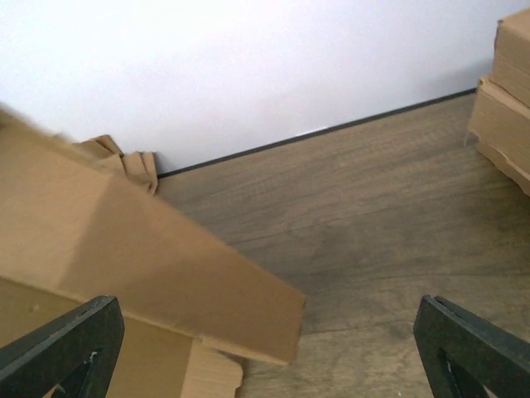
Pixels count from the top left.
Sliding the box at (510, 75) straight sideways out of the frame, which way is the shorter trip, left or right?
Right

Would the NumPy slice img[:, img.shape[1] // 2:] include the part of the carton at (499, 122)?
Yes

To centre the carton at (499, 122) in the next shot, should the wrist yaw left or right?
Right

